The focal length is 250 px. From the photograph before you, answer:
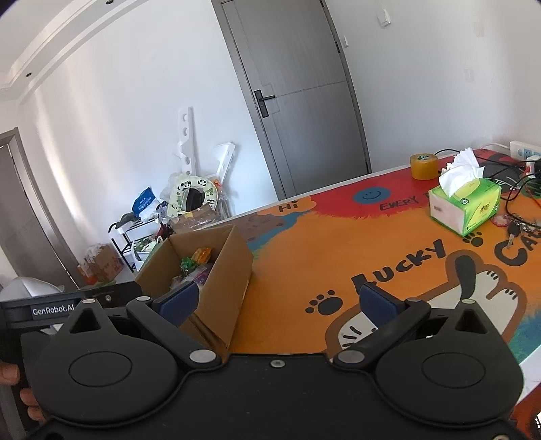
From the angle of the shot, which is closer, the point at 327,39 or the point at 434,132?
the point at 434,132

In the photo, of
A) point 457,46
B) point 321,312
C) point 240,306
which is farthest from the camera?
point 457,46

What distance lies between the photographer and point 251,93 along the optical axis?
1714 millimetres

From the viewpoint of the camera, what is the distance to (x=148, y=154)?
1.846 metres

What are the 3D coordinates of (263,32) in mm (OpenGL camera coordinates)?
(-106, 1432, -1499)

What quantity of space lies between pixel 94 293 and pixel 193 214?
1.683m

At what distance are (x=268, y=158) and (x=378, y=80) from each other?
1026 mm

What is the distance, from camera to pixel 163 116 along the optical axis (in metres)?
1.727

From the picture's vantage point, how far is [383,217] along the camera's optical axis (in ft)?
1.539

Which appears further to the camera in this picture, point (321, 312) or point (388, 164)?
point (388, 164)

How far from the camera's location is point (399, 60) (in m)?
0.956

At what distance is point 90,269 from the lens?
80.99 inches

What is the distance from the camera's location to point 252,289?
1.333 feet

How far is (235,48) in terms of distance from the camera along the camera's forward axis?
1544 mm

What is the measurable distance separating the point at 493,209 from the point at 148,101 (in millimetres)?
2157

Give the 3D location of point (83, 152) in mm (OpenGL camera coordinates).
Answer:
(-1802, 661, -1760)

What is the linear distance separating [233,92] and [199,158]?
58.1cm

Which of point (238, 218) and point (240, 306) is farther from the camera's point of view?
point (238, 218)

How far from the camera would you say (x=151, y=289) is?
14.58 inches

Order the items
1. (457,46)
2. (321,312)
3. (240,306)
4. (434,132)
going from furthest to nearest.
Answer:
1. (434,132)
2. (457,46)
3. (240,306)
4. (321,312)

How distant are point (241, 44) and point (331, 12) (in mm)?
741

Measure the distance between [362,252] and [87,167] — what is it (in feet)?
8.058

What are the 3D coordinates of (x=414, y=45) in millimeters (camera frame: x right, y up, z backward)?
(599, 779, -780)
